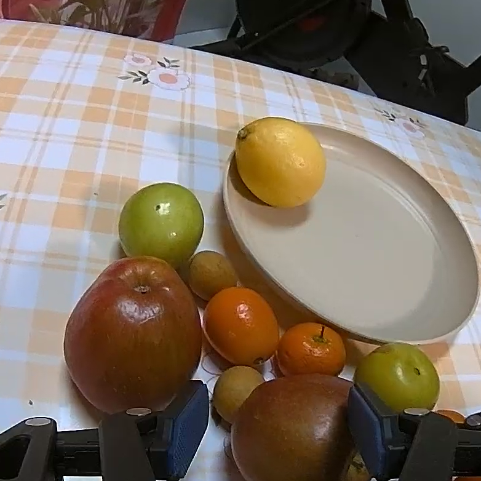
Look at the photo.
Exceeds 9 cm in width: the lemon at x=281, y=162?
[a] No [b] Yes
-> [a]
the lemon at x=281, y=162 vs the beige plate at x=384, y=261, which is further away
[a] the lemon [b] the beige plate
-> [b]
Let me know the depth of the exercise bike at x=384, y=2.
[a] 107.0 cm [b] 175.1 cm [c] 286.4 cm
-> [a]
